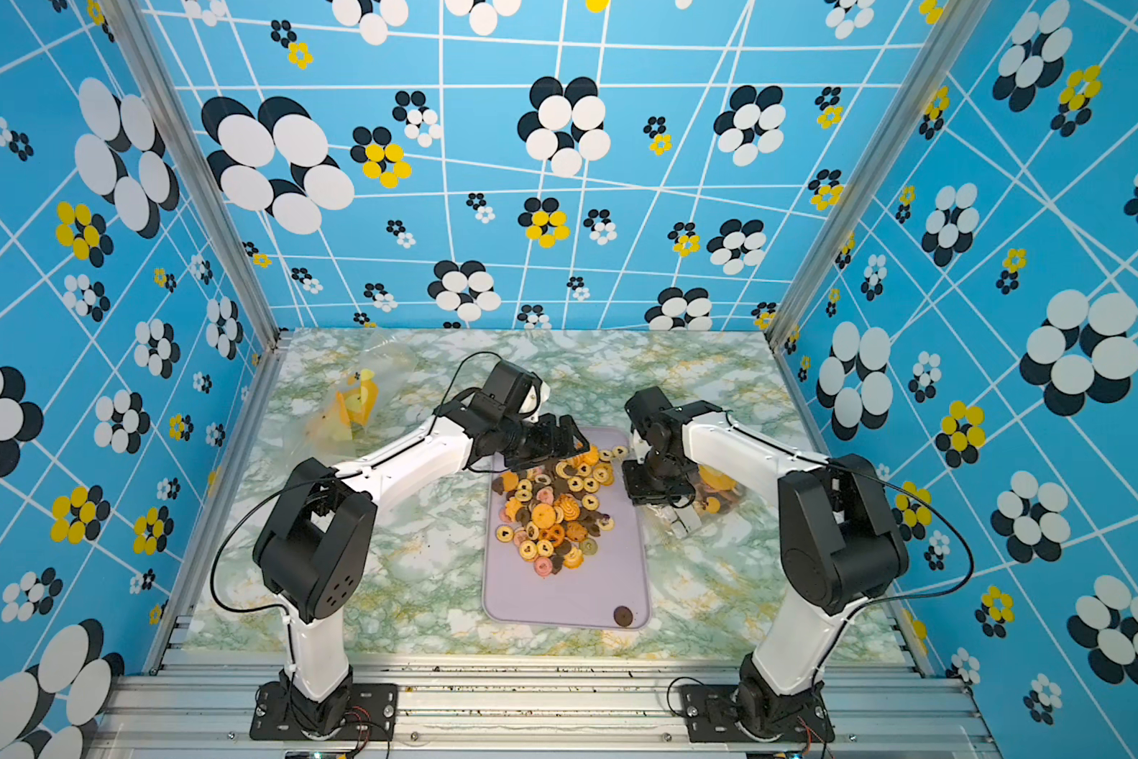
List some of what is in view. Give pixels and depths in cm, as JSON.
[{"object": "far ziploc bag of cookies", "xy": [370, 396], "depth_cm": 102.6}, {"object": "lilac rectangular tray", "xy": [517, 594], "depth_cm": 85.4}, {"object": "stray brown cookie", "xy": [623, 616], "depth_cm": 83.2}]
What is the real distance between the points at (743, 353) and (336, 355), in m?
0.921
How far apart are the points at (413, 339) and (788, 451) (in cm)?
84.1
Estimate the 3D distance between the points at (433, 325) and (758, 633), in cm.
85.5
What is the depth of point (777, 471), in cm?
54.0
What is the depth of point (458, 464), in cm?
64.0
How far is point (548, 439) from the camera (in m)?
0.779
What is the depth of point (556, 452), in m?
0.770
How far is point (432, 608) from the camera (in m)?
0.850
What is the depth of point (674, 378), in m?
1.147
